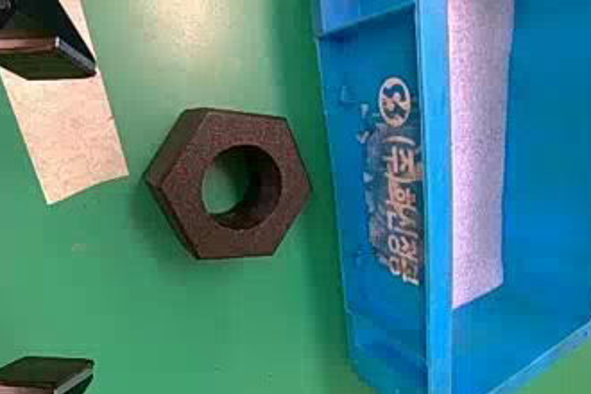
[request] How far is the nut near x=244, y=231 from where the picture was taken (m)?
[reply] 0.234 meters
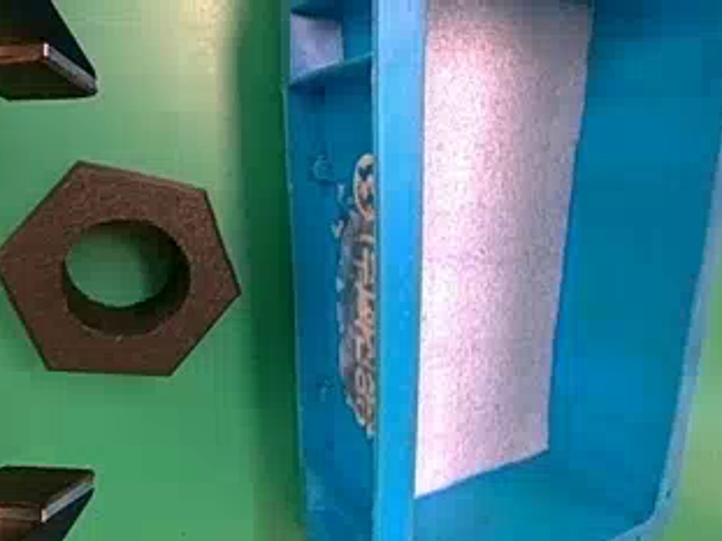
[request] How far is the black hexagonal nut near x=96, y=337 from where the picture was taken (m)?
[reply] 0.210 meters
